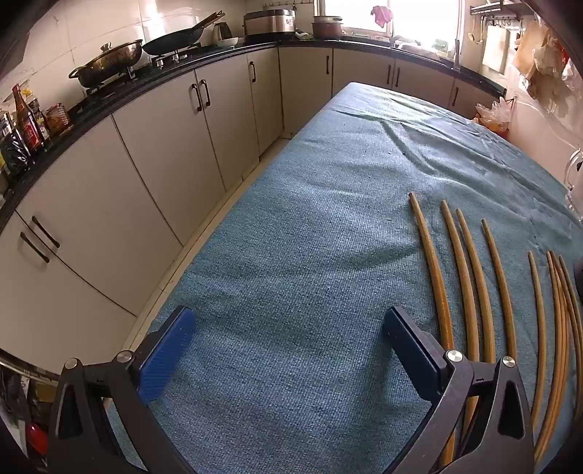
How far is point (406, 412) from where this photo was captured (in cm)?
7.6

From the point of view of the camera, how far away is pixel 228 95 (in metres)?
0.867

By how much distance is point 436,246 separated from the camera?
13.6 centimetres

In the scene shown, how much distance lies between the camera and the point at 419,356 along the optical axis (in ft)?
0.228

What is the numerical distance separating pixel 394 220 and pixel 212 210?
107.4 cm

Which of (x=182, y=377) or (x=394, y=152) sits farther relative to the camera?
(x=394, y=152)

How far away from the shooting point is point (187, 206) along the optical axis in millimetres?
909

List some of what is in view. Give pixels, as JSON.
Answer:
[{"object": "wok", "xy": [109, 61]}, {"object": "rice cooker", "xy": [269, 22]}, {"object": "frying pan", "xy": [175, 38]}]

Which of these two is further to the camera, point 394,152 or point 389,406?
point 394,152

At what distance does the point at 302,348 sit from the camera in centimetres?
10.2

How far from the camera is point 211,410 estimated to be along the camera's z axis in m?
0.082

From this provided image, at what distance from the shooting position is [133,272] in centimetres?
70.4

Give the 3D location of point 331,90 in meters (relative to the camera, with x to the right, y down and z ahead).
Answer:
(0.259, -0.964, 1.160)

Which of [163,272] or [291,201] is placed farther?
[163,272]

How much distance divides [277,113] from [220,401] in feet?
5.320

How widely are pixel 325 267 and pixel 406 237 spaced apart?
0.064 meters

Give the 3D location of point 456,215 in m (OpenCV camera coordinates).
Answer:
(0.143, -0.024, 0.153)

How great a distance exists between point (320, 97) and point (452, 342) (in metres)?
1.522
